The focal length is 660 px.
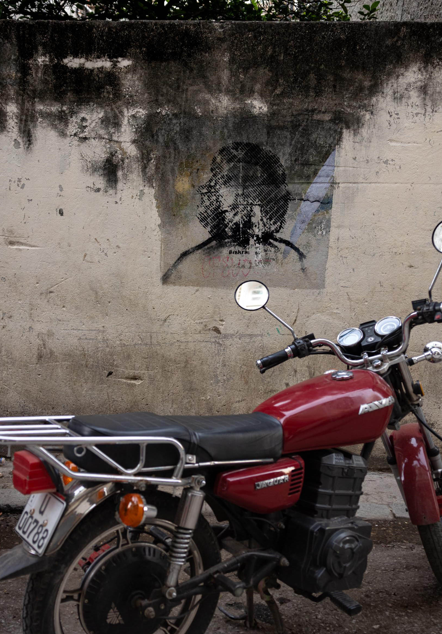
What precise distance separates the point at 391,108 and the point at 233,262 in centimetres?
141

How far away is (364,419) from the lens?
242 cm

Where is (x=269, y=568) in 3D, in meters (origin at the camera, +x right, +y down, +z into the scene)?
(0.17, 0.90, 2.34)

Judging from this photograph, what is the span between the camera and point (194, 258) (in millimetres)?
4335

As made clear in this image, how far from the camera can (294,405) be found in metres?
2.39

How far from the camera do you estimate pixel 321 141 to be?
13.9 feet

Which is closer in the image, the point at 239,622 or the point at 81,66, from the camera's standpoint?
the point at 239,622

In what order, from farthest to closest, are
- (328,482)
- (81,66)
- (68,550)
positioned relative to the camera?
(81,66) > (328,482) > (68,550)

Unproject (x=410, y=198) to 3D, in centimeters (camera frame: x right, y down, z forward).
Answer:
(123, -77, 425)

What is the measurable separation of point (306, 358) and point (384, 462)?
88 cm

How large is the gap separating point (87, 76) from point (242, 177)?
1171 mm

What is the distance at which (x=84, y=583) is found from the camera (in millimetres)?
2069

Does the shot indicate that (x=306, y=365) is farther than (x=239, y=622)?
Yes

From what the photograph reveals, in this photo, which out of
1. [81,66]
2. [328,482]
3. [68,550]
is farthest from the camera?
[81,66]

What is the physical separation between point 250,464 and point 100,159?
2.70 m

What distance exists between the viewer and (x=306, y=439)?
2346 mm

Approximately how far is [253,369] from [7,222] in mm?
1885

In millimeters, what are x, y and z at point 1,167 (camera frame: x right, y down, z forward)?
(-1421, -970, 4338)

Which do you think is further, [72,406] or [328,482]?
[72,406]

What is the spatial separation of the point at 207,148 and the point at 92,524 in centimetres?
283

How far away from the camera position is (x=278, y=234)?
4289 millimetres

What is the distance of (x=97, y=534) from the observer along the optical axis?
205 cm

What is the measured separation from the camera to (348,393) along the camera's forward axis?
242 cm
